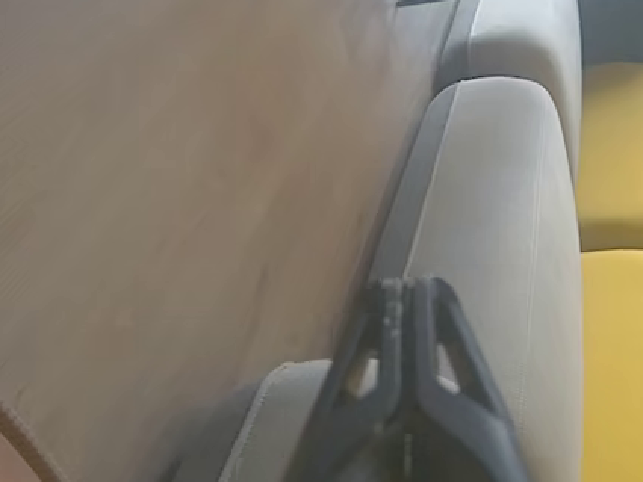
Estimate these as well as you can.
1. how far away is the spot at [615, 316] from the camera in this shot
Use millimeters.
approximately 2030 mm
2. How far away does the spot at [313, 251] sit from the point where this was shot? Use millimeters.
approximately 1234 mm
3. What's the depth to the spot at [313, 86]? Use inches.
approximately 50.7 in
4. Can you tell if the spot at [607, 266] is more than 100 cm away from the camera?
yes
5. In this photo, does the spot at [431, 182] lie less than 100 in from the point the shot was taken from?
yes
